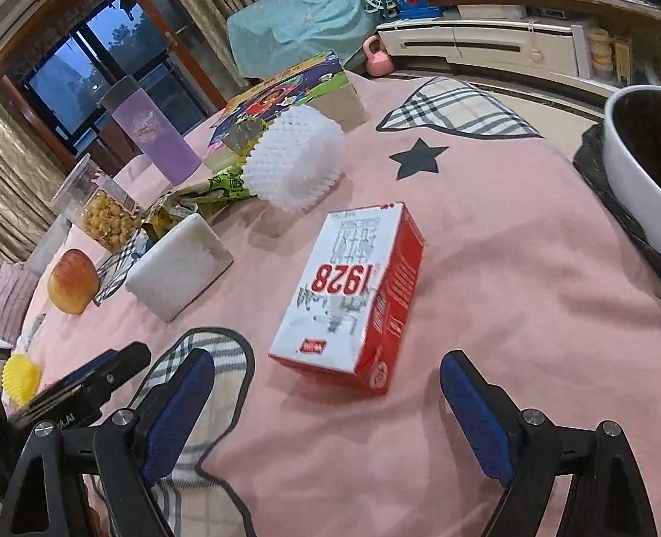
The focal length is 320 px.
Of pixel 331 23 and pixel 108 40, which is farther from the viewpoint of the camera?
pixel 108 40

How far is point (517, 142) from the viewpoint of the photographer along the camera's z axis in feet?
0.580

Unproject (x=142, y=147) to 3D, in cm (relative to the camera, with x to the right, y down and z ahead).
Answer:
(-28.1, -18.1, 38.4)

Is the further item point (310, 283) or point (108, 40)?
point (108, 40)

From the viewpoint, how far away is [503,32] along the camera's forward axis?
2.736ft

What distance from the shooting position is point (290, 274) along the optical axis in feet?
0.655

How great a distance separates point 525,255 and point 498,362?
0.055 m

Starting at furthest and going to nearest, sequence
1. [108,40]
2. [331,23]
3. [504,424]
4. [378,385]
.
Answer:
1. [108,40]
2. [331,23]
3. [378,385]
4. [504,424]

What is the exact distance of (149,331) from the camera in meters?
0.237

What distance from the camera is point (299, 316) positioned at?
0.140m

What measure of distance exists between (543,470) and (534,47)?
134.3 centimetres

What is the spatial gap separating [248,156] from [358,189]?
0.103 m

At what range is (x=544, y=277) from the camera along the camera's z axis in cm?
12.0

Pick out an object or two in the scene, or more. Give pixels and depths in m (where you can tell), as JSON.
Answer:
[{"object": "yellow paper cup", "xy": [21, 377]}, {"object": "foam block", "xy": [179, 268], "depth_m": 0.214}, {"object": "carton", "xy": [353, 293], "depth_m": 0.132}, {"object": "white-rimmed bin", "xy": [650, 191]}]

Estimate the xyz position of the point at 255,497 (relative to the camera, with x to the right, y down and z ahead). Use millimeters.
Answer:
(-35, 109, 117)

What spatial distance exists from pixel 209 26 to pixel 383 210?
2.551 metres

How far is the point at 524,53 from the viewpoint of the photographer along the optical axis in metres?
0.827

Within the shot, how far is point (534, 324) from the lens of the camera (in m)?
0.112
